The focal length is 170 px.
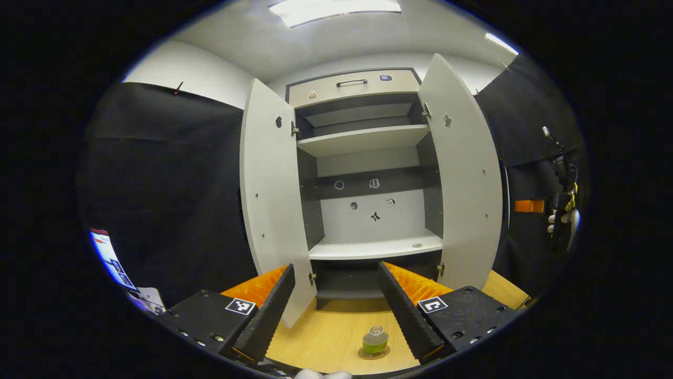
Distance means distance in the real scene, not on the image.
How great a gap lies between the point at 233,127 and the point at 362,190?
100.5 cm

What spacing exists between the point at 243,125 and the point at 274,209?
0.774ft

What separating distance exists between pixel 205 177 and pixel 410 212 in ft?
3.686

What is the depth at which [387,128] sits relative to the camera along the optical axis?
50.0 cm

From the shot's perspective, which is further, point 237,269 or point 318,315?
point 237,269

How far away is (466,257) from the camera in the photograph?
279 millimetres

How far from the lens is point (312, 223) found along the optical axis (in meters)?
0.651

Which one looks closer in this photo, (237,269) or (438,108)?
(438,108)

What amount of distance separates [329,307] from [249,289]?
0.679m

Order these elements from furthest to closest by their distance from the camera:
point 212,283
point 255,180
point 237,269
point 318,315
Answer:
point 237,269 → point 212,283 → point 318,315 → point 255,180

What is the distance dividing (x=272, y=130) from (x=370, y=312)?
2.644 feet

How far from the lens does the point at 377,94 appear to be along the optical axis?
1.564 feet

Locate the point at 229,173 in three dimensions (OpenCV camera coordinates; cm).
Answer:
(-68.7, -13.9, 93.6)

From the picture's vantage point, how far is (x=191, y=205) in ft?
2.181

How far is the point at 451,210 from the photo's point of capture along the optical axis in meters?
0.383

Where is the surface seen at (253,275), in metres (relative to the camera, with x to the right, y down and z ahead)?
(-0.566, 0.649, 0.932)

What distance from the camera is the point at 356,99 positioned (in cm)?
51.0

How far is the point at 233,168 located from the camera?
3.167ft

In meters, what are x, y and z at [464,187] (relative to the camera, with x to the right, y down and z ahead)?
(0.303, -0.012, 0.311)

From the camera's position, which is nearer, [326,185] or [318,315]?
[318,315]

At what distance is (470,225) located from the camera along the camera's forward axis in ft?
0.925

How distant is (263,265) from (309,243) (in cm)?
30.1

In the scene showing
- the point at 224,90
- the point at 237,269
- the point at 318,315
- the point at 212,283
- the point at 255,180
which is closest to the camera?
the point at 255,180
